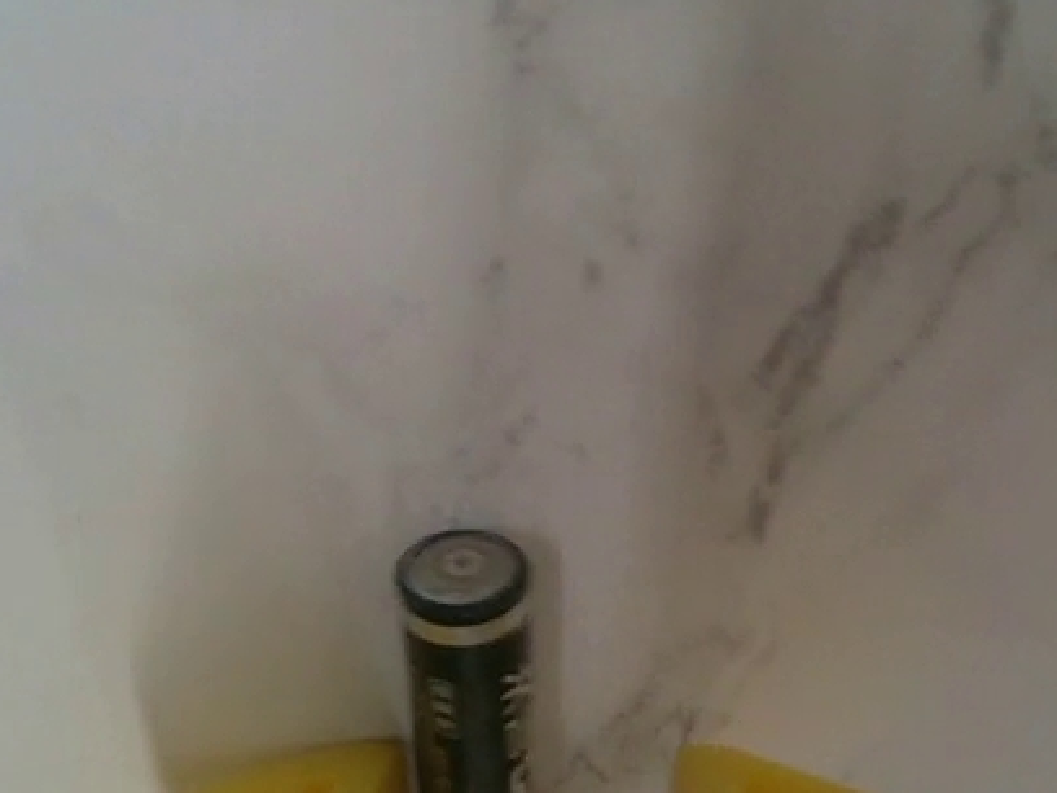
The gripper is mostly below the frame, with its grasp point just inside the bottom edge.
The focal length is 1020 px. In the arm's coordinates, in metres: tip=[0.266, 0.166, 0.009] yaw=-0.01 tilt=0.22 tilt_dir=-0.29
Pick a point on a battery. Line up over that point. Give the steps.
Battery: pixel (465, 581)
Going straight down, the gripper lands at: (537, 791)
Offset right in the picture ≈ -0.006 m
Offset up in the picture ≈ 0.028 m
Picture right, in the arm's axes = (cos(yaw), sin(yaw)) = (cos(-0.01), sin(-0.01)) = (1.000, -0.010)
Picture up, in the arm's axes = (-sin(yaw), cos(yaw)) = (0.010, 1.000)
Move = offset right * picture right + offset up * picture up = -0.006 * (1.000, -0.010) + 0.028 * (0.010, 1.000) = (-0.006, 0.028) m
Target = tip + move = (0.266, 0.166) + (-0.006, 0.028) = (0.260, 0.194) m
Length of the move = sqrt((-0.006)^2 + 0.028^2) = 0.029 m
Lined up before the move (within 0.02 m)? 0.029 >= 0.02, so no
